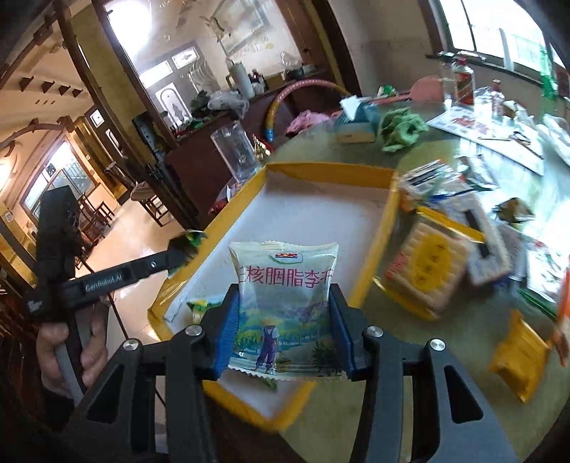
Between point column 304, row 108 and the white plum-candy pouch at column 283, row 285, the one that comes first in depth is the white plum-candy pouch at column 283, row 285.
How much farther point column 217, row 239 is than point column 147, row 314 from the camera: nine centimetres.
In camera coordinates, point column 232, row 62 has a depth of one hundred six centimetres.
